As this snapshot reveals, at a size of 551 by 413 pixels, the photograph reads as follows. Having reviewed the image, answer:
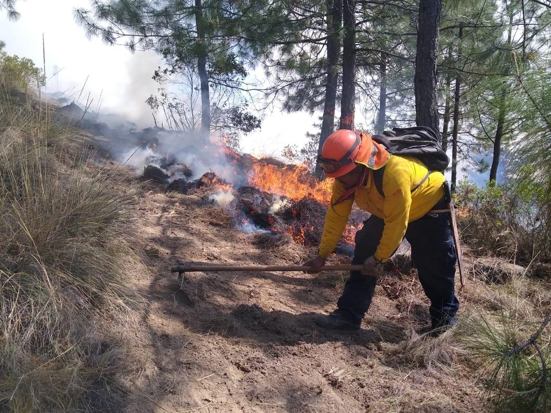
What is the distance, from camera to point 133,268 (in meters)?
3.89

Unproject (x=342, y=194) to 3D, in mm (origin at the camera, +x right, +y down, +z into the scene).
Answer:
(572, -104, 3632)

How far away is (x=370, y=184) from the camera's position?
3.40m

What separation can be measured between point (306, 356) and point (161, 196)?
4345 mm

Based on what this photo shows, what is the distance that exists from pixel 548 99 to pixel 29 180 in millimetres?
3601

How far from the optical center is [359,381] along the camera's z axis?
10.5ft

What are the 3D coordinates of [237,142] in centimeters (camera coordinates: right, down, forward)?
(-121, -205, 1369)

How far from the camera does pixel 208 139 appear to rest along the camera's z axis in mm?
12532

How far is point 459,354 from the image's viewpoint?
350 centimetres

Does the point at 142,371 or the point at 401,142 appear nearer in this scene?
the point at 142,371

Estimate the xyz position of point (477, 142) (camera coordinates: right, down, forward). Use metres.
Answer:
(7.39, -2.34, 15.49)

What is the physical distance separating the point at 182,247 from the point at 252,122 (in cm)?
932

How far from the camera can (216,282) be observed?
431cm

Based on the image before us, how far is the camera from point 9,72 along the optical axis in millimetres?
7385

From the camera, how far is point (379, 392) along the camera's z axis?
121 inches

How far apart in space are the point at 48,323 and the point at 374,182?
96.1 inches

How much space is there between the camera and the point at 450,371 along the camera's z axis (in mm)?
3302

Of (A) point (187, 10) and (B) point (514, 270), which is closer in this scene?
(B) point (514, 270)

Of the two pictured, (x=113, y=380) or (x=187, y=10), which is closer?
(x=113, y=380)

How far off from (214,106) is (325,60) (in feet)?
16.5

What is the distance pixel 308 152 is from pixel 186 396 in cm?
1573

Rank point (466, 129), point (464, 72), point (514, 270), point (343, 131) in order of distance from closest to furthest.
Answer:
point (343, 131), point (514, 270), point (464, 72), point (466, 129)

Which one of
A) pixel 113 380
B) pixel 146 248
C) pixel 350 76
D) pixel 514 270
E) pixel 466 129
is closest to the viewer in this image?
pixel 113 380
